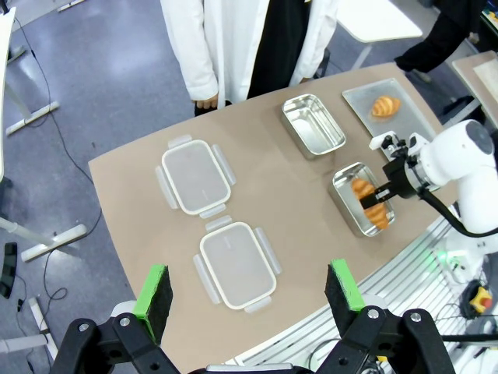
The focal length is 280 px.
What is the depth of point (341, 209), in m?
0.71
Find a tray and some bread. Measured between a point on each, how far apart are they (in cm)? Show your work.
Tray: pixel (313, 128), depth ~ 80.2 cm
Bread: pixel (386, 105), depth ~ 83.8 cm
Offset across the image ~ 28.7 cm
Depth offset = 83.8 - 80.2 = 3.6 cm
Distance = sqrt(offset across the image**2 + depth offset**2) = sqrt(28.7**2 + 3.6**2) = 28.9 cm
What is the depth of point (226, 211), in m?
0.68
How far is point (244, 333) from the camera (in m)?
0.58
